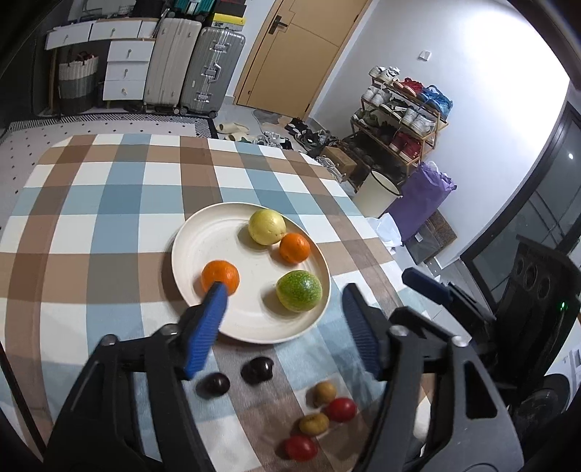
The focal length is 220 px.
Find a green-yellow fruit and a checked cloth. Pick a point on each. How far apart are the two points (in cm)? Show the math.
Green-yellow fruit: at (267, 228), depth ≈ 27.8 cm
Checked cloth: at (100, 212), depth ≈ 22.3 cm
Gap across the image ≈ 22.6 cm
Depth gap = 27.8 − 22.3 = 5.5 cm
Total distance = √(gap across the image² + depth gap²) = √(22.6² + 5.5²) = 23.3 cm
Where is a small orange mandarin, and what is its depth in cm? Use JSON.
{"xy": [216, 271], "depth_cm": 21.1}
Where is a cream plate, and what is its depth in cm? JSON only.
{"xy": [216, 231], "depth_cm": 28.3}
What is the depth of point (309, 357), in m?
0.222
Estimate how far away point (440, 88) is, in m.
1.156
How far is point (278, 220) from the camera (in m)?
0.287
